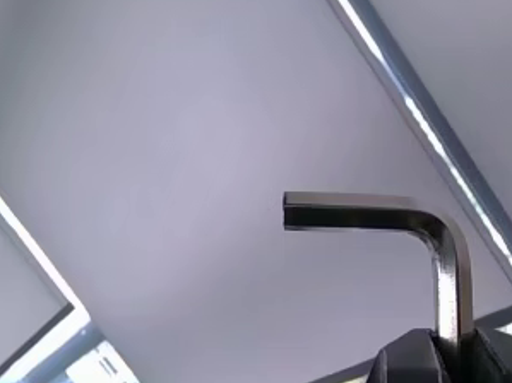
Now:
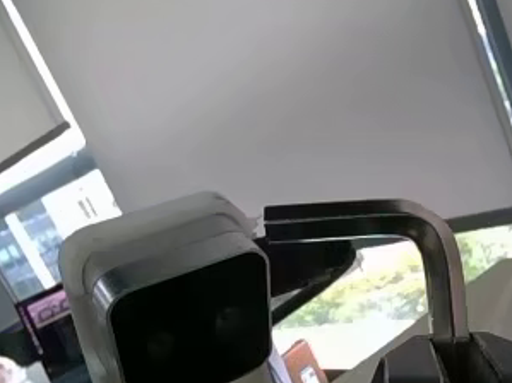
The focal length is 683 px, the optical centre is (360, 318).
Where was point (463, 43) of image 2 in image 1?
[423, 162]
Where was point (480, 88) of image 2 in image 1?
[451, 204]
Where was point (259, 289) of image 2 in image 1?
moved
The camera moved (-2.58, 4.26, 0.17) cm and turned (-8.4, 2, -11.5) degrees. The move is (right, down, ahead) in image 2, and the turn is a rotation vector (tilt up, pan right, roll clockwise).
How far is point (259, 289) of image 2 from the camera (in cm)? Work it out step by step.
Same point in image 1: it moved, so can't triangulate
Estimated depth ≈ 17.4 cm
